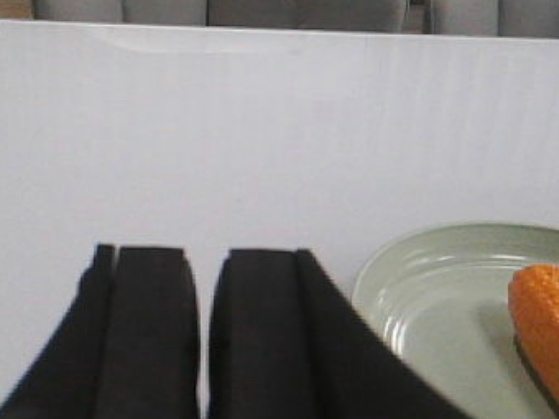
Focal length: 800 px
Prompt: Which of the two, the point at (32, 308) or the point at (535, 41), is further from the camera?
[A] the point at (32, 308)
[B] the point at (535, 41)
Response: [B] the point at (535, 41)

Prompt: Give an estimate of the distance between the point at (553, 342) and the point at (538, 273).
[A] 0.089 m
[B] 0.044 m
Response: [B] 0.044 m

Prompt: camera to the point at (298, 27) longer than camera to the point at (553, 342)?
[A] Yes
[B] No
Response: [A] Yes

